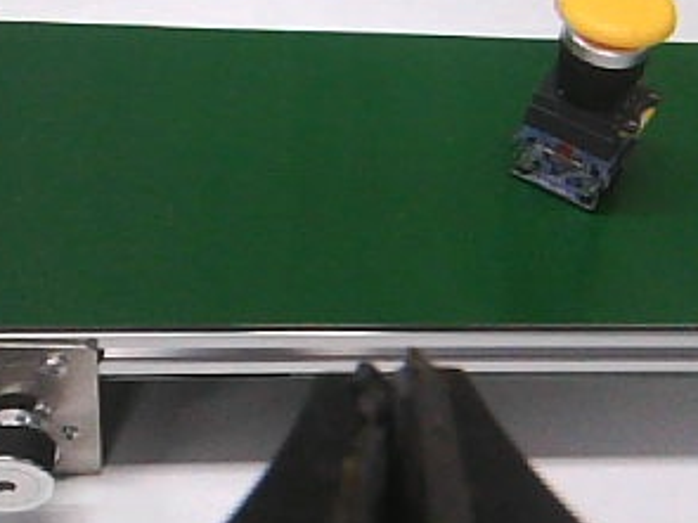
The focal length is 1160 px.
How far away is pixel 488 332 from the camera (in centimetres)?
36.1

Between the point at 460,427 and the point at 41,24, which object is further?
the point at 41,24

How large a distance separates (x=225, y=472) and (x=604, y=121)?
172mm

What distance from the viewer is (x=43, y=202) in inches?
14.90

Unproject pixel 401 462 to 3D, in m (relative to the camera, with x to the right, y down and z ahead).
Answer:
(0.005, 0.019, 0.111)

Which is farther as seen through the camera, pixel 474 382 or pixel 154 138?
pixel 474 382

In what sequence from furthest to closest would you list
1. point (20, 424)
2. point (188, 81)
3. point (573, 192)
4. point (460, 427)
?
point (188, 81) → point (573, 192) → point (20, 424) → point (460, 427)

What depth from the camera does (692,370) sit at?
0.378m

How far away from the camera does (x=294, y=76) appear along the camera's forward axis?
1.417 feet

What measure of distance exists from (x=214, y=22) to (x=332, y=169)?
0.634ft

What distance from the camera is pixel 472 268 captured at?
374mm

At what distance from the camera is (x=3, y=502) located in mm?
356

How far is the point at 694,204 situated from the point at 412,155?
10.0 centimetres

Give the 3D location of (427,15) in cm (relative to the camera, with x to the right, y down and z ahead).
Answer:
(4.0, -12.5, 58.3)

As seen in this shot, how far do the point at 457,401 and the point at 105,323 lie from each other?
25.3cm

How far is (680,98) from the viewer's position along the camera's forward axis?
0.442m

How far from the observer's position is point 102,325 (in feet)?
1.138

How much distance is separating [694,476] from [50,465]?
21.9cm

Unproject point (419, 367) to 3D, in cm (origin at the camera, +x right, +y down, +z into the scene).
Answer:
(0.7, 1.1, 11.7)

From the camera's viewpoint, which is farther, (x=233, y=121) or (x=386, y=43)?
(x=386, y=43)

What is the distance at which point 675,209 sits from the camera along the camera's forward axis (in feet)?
1.310

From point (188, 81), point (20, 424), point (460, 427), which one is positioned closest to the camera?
point (460, 427)
